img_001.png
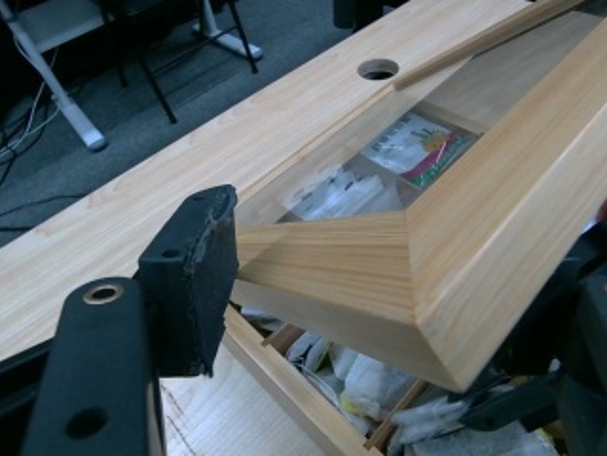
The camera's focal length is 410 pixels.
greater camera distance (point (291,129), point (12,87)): Point (12,87)
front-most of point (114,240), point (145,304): Point (145,304)
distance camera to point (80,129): 165.8 cm
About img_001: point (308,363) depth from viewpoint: 21.0 cm
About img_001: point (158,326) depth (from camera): 8.3 cm
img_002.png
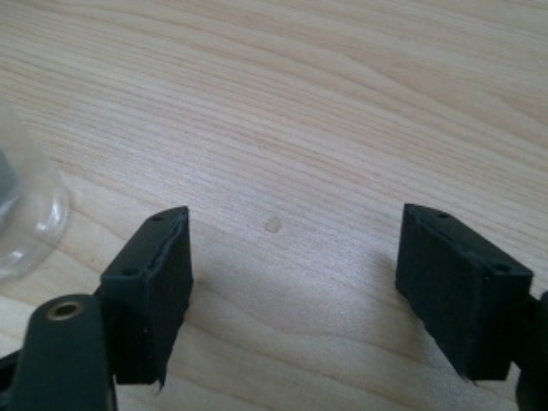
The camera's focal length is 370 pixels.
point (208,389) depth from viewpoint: 9.4 cm
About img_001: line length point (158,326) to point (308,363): 14.0 cm
